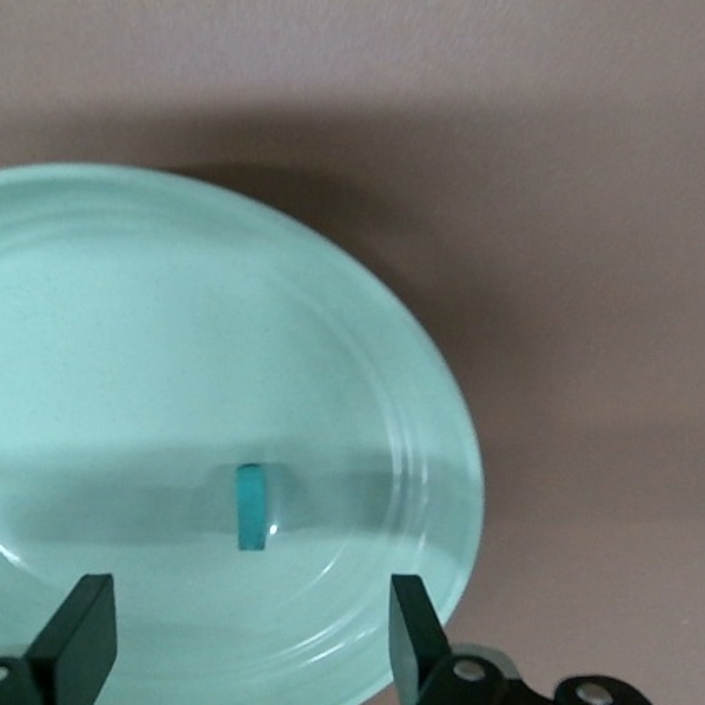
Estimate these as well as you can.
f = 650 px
How far must the end effector move forward until its tips are level with the teal letter? A rough figure will do. 3 cm
Is the green plate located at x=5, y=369 positioned to the left or right of the gripper in this frame? left
How far does the arm still need to advance before the fingertips are even with the green plate? A rough figure will do. 2 cm
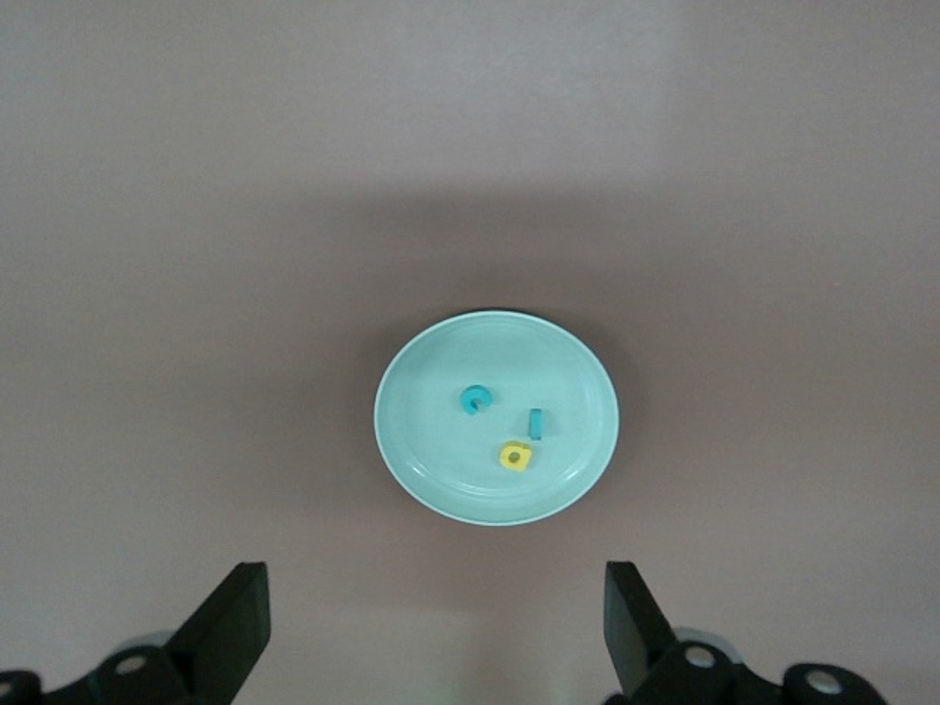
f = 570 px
How far must the end effector move forward until its tips are level with the green plate located at x=426, y=441? A rough figure will do. 33 cm
Is the green plate located at x=426, y=441 positioned to the left or right of the gripper in this frame? left
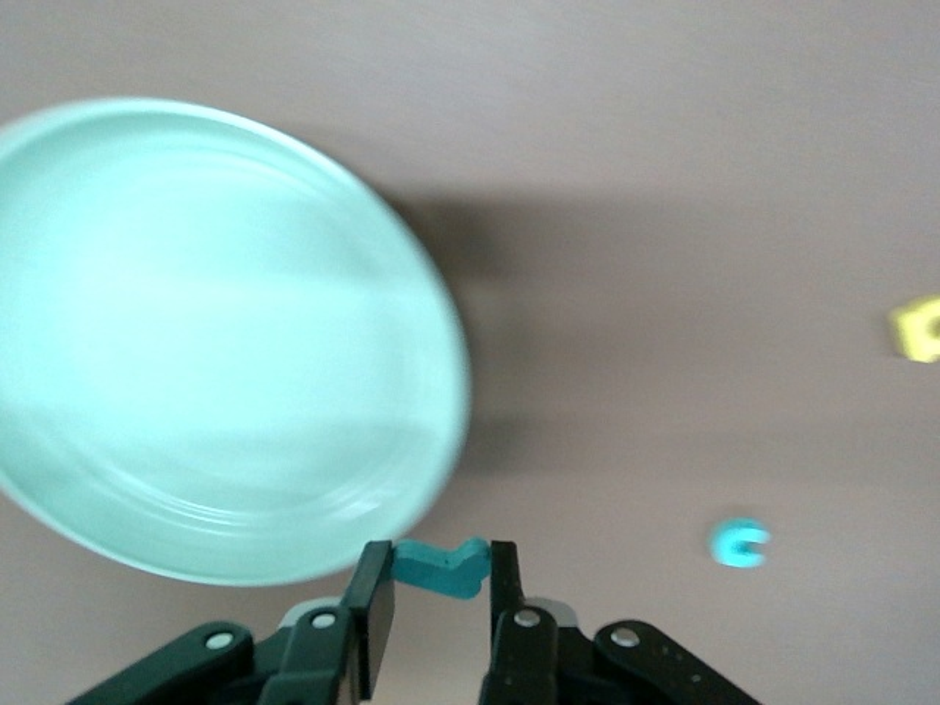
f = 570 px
How far must the end effector move forward until its tips are level with the green plate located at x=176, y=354? A rough figure will do. 7 cm
Is the green plate positioned to the left or right of the gripper in this frame? left
